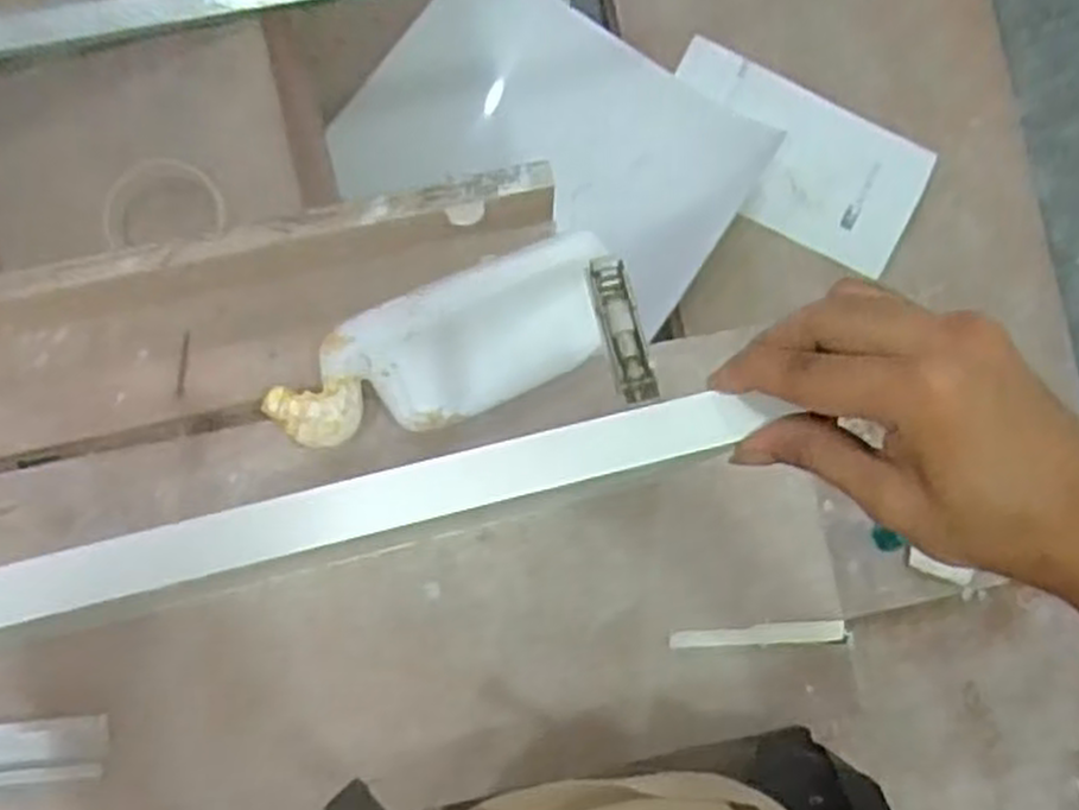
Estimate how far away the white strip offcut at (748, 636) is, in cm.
71.3
